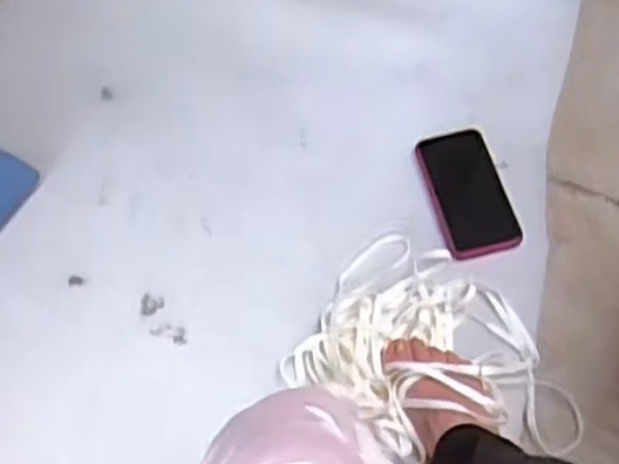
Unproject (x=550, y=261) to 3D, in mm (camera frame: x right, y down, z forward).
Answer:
(258, 32, 899)

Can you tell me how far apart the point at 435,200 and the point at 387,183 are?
2.34 inches

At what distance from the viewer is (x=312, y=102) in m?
1.057

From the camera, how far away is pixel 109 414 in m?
0.862

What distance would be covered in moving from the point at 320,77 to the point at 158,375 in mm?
430

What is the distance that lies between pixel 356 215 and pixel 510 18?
33.4cm

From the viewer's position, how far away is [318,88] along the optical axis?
1.069m

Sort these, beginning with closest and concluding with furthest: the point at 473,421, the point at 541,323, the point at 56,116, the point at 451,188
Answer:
1. the point at 473,421
2. the point at 541,323
3. the point at 451,188
4. the point at 56,116

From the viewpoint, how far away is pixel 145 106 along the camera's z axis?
1.088 metres

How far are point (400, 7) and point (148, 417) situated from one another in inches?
23.81

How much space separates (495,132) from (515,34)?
0.142 meters

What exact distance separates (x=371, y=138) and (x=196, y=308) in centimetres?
28.9

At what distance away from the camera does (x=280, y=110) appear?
3.465 ft

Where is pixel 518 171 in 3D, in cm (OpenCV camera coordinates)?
(24.0, -6.9, 96.5)

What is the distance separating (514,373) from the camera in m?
0.818

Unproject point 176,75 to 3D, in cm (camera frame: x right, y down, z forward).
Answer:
(-17.3, -20.4, 111.4)

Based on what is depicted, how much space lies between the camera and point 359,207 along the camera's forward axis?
95.3 centimetres

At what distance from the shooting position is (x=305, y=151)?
3.318ft

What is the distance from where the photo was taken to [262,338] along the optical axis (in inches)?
34.73

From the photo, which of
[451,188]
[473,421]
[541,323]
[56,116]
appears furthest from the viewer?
[56,116]

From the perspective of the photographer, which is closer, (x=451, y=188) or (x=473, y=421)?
(x=473, y=421)

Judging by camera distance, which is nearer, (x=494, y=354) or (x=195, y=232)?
(x=494, y=354)
